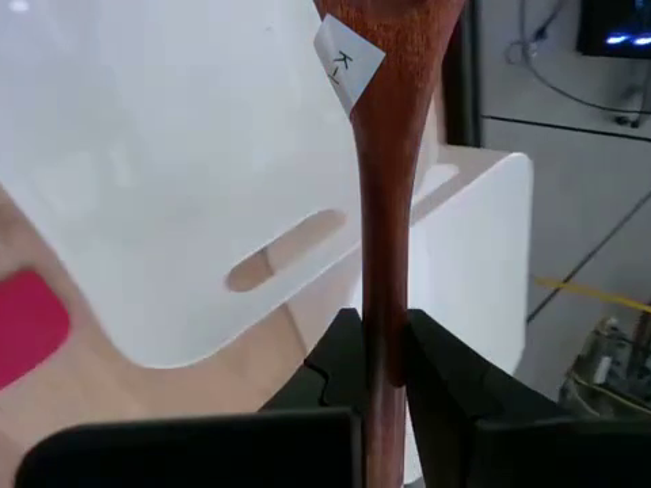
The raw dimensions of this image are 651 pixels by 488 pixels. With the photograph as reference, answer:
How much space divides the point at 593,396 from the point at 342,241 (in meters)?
4.688

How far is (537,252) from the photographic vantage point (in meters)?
2.604

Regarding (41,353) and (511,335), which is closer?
(41,353)

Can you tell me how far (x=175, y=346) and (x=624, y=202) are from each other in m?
3.855

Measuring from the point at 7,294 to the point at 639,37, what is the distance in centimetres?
241.6

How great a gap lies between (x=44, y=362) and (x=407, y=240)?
18.3 centimetres

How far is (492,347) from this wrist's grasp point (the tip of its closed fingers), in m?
0.252

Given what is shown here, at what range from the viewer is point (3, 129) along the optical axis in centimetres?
15.7

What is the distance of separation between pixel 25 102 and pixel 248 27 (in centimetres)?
9.4

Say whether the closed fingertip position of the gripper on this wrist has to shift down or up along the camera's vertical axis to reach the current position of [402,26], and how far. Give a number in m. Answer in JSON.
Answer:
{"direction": "up", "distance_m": 0.059}

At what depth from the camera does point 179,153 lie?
199 millimetres

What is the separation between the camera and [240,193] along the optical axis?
0.709 ft

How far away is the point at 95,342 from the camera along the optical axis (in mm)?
207

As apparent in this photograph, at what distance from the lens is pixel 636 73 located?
250.5 centimetres

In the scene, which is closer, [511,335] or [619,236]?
[511,335]

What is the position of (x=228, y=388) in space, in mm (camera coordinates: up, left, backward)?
(-89, 59, -270)

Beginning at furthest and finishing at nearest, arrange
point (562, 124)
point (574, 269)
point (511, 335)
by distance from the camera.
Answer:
point (574, 269) → point (562, 124) → point (511, 335)

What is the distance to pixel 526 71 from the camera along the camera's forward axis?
182.6 cm

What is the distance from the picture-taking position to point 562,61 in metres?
1.975

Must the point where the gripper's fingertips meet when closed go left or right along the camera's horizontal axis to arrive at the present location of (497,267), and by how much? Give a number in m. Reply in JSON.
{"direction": "right", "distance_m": 0.099}

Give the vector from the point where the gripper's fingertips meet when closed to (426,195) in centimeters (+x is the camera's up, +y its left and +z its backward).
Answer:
(4.3, -3.4, -10.2)

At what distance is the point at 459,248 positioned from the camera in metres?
0.255

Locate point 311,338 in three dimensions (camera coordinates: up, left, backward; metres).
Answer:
(-0.058, 0.009, -0.269)

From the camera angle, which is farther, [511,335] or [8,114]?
[511,335]

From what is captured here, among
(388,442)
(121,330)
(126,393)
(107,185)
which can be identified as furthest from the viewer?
(126,393)

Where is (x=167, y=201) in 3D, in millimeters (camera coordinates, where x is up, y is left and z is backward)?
(19, 72, -203)

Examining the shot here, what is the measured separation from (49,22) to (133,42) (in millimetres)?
28
